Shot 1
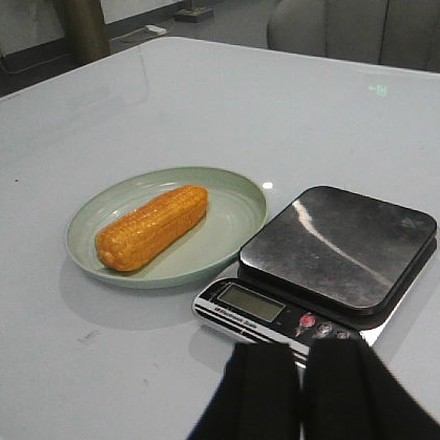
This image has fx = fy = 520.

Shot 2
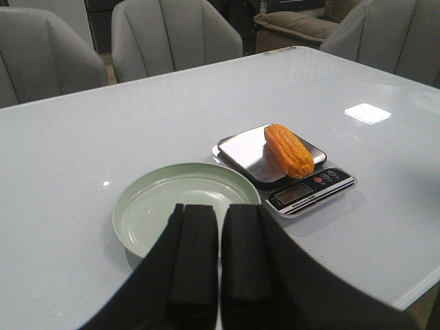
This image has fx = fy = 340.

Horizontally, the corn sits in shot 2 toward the right.
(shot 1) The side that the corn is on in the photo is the left.
